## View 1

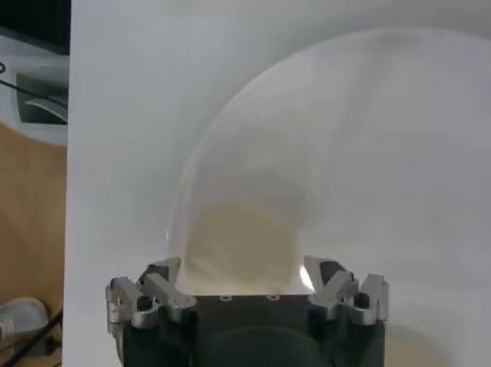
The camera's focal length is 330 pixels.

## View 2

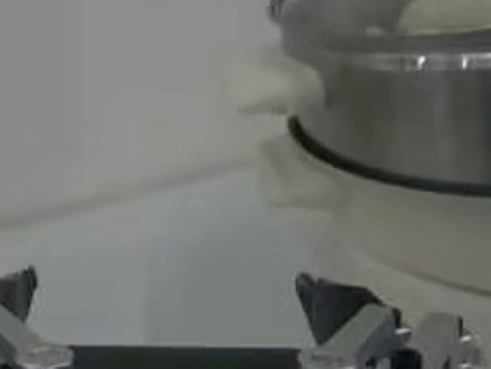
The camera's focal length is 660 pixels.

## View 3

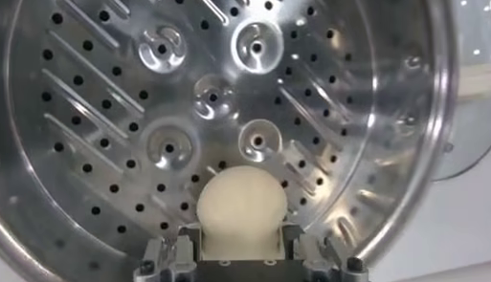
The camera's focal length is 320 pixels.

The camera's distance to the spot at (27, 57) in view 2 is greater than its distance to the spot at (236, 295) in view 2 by 0.12 m.
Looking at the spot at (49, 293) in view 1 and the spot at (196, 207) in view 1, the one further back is the spot at (49, 293) in view 1.
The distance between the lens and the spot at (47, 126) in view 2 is 0.68 m.
